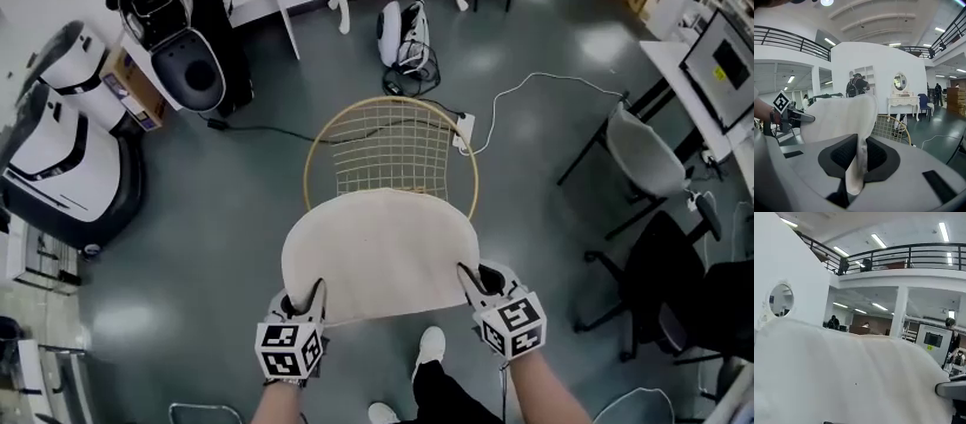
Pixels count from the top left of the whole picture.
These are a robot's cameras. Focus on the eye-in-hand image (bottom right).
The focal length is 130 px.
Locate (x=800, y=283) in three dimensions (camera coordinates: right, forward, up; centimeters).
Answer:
(-98.7, 226.1, 64.9)

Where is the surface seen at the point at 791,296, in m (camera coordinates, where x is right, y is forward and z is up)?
(-1.107, 2.124, 0.422)

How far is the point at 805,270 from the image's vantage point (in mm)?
2324

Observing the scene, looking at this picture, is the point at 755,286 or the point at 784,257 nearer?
the point at 755,286

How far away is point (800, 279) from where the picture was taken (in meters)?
2.257

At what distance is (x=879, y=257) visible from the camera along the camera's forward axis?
4910mm

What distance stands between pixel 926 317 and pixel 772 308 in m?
6.768

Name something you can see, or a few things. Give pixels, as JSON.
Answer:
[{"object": "fabric", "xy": [807, 421]}]

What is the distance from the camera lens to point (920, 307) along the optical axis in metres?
5.728

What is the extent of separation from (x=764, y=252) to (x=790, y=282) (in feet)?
2.072

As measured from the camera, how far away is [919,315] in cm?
699.8

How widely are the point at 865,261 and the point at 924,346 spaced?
4028 millimetres

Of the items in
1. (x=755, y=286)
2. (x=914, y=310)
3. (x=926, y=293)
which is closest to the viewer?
(x=755, y=286)

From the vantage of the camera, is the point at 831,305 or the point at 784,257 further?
the point at 831,305

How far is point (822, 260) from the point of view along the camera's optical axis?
439.0cm

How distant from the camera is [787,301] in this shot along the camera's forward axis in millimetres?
2060

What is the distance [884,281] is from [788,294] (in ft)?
8.828

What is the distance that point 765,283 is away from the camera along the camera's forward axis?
1723mm
